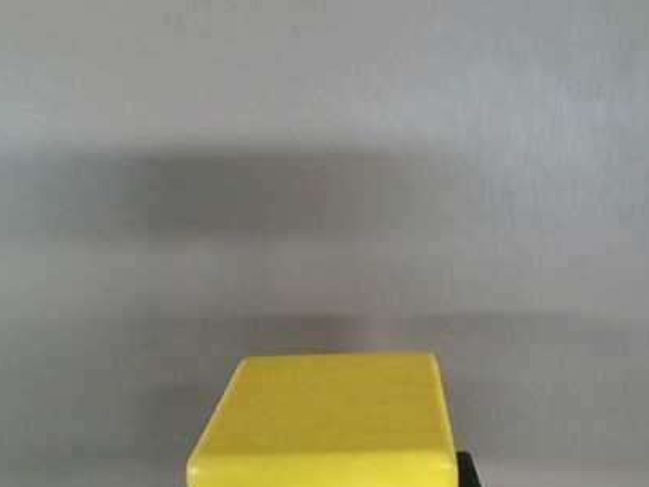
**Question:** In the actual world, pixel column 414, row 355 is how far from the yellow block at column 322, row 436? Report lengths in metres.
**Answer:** 0.044

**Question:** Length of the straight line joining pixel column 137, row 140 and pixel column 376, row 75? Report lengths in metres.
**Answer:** 0.082

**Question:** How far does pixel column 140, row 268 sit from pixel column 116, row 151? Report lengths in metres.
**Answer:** 0.040

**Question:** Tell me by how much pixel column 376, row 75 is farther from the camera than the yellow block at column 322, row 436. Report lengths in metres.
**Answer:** 0.077

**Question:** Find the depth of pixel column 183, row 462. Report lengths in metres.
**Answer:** 0.226

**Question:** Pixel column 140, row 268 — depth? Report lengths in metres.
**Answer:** 0.218

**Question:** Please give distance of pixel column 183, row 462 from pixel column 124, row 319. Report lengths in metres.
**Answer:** 0.056

